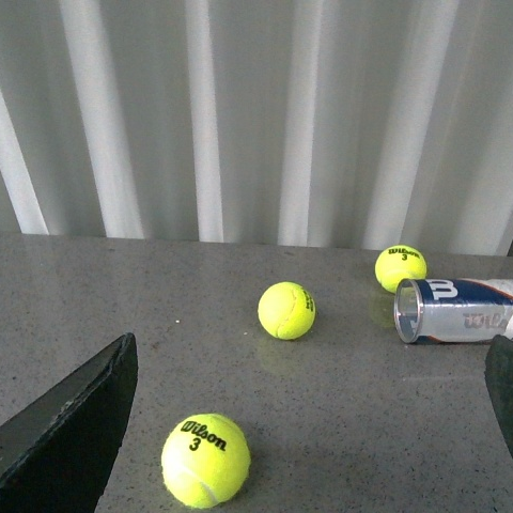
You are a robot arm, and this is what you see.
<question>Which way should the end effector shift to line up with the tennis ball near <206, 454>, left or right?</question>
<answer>Left.</answer>
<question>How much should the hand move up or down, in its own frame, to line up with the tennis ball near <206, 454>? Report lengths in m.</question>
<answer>0.21m down.</answer>
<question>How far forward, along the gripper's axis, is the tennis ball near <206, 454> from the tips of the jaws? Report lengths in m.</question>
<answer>0.12m.</answer>
